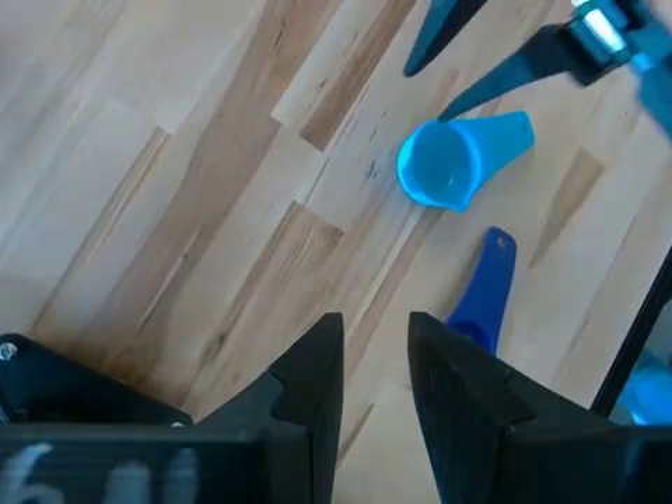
Is the distance from the camera to pixel (433, 290) greater than the distance to pixel (139, 156)?
A: Yes
B: No
A
What depth would a depth sensor at the camera report for pixel (342, 69)?
A: 142.4 centimeters
B: 32.5 centimeters
C: 68.0 centimeters
D: 298.2 centimeters
B
Give me the depth of pixel (345, 300).
A: 33.2 centimeters
B: 22.8 centimeters
A
how far apart pixel (345, 300) and pixel (342, 69)
A: 29.7 centimeters
B: 16.6 centimeters
B
I'm trying to figure out how much farther back pixel (207, 35) is than pixel (514, 382). Any idea?
A: 7.1 centimeters
B: 12.8 centimeters
C: 23.0 centimeters
D: 41.5 centimeters
C
If I'm looking through this camera, how far away is pixel (125, 340)?
A: 29.4 centimeters
B: 59.2 centimeters
A
